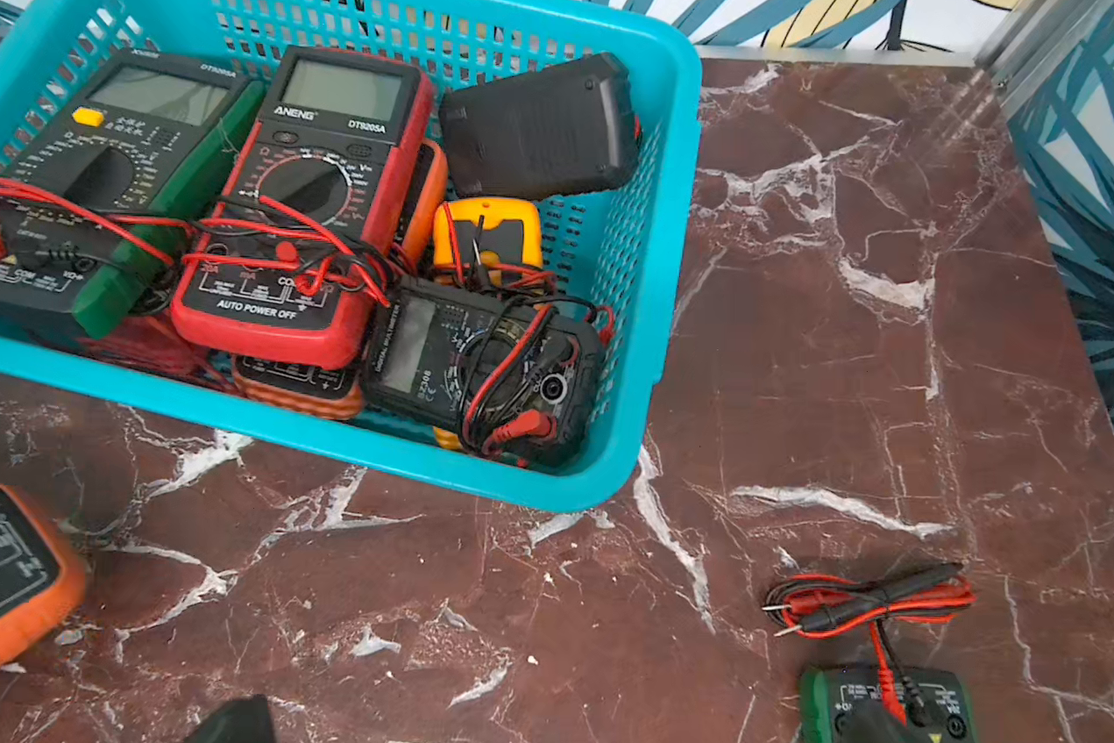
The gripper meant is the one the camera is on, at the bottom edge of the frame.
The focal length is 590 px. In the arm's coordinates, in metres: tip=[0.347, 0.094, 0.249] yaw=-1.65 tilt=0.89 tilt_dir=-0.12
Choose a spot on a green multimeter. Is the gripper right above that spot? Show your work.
Green multimeter: pixel (833, 689)
Spot straight below the gripper: (525, 693)
Offset right in the image ~ 0.153 m
Offset up in the image ~ 0.004 m
Image right, in the arm's axes = (cos(yaw), sin(yaw)) = (cos(-1.65), sin(-1.65)) = (-0.079, -0.997)
Image up, in the arm's axes = (-sin(yaw), cos(yaw)) = (0.997, -0.079)
Move = offset right * image right + offset up * image up = 0.153 * (-0.079, -0.997) + 0.004 * (0.997, -0.079) = (-0.008, -0.153) m
Target = tip + move = (0.347, 0.094) + (-0.008, -0.153) = (0.339, -0.059) m
Distance to move = sqrt((-0.008)**2 + (-0.153)**2) = 0.153 m
Lined up (within 0.02 m)? 0.153 >= 0.02, so no
